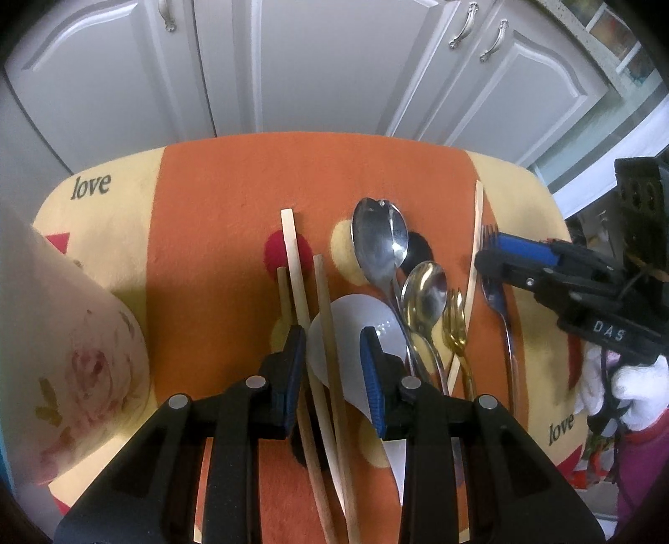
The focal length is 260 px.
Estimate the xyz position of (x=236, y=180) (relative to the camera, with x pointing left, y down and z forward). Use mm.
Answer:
(63, -63, 156)

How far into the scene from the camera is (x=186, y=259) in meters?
0.137

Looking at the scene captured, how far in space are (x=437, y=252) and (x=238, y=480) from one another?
0.167 meters

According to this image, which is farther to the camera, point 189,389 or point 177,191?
point 177,191

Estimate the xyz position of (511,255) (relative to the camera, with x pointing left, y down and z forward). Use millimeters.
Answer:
(-108, -11, 126)

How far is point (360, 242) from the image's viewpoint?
13.6 centimetres

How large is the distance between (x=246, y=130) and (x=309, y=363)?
50.4 cm

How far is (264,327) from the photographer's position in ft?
0.440

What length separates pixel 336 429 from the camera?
0.117m

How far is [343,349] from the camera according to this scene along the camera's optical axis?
131mm

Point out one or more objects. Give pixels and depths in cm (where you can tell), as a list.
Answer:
- floral cup (75, 334)
- steel fork (498, 293): 16.1 cm
- white spoon (351, 327): 13.5 cm
- gold fork (455, 327): 14.9 cm

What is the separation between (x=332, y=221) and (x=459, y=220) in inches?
3.92

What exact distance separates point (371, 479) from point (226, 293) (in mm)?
139

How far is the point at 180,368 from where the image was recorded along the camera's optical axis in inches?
4.69

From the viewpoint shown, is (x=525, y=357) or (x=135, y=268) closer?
(x=135, y=268)

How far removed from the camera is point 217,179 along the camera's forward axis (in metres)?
0.154

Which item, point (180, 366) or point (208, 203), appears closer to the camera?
point (180, 366)

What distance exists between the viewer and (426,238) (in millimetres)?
166
